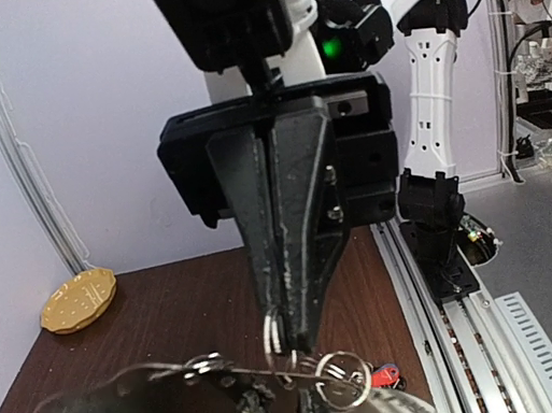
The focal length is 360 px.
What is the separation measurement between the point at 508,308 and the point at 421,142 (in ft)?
0.811

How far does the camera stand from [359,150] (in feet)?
0.488

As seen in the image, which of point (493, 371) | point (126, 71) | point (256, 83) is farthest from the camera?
point (126, 71)

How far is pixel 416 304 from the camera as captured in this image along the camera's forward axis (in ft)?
1.504

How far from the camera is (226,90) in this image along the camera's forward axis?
0.148 m

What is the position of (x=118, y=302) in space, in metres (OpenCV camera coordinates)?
(-0.311, 0.188, 0.653)

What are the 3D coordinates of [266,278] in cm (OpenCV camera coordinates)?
(-0.3, 2.1, 10.3)

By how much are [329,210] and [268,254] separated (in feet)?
0.150

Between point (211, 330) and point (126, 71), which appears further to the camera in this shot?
point (126, 71)

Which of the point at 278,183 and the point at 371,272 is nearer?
the point at 278,183

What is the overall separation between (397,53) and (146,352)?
2.164ft

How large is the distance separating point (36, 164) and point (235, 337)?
1.917 ft

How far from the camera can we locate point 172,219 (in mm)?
753

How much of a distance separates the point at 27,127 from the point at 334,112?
2.502 feet

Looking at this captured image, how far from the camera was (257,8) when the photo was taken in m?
0.094

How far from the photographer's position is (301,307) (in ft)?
0.320

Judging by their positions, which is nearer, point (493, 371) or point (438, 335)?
point (493, 371)

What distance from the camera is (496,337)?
0.365 meters

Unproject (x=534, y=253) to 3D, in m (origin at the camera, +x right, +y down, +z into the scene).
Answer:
(0.395, 0.068, 0.454)

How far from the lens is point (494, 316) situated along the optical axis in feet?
1.285

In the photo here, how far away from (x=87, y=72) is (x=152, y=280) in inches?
16.96

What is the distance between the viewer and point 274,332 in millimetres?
95

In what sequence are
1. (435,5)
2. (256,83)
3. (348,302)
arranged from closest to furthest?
(256,83) < (435,5) < (348,302)
